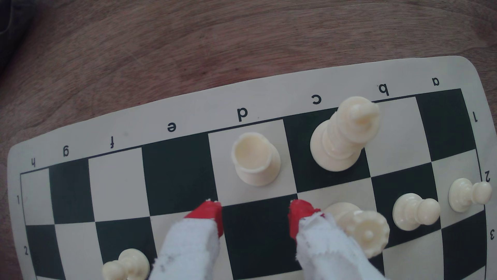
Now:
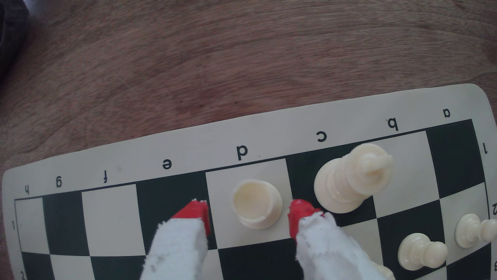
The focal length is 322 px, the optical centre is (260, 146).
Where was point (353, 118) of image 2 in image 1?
[346, 83]
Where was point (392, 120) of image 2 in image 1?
[383, 86]
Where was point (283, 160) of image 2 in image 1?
[281, 121]
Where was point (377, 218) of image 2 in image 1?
[371, 177]
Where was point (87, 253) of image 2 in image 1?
[92, 219]
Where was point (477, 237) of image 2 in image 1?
[470, 200]
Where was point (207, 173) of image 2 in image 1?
[210, 134]
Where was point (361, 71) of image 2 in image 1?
[353, 42]
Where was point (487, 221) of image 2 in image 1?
[479, 183]
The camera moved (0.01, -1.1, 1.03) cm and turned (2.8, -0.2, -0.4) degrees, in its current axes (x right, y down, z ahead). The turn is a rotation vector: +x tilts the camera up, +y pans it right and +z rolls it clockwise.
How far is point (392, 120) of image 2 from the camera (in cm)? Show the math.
In image 1: (383, 86)
Lens distortion: too large to triangulate
Depth ≈ 14.9 cm
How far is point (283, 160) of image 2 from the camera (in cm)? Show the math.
In image 1: (281, 121)
Lens distortion: small
With the camera's turn undone = (281, 121) rotated by (-2.8, 0.2, 0.4) degrees = (282, 137)
Disparity in y = 137 − 160 = -23 px
Pixels from centre = 137 − 146 = -9 px
Depth = (focal length × move down − pixels from centre × move ahead) / disparity = (322 × (-1.1) − (-9) × 1.03) / (-23) = (-354.2 − (-9.27)) / (-23) = -344.93 / (-23) = 15.0 cm
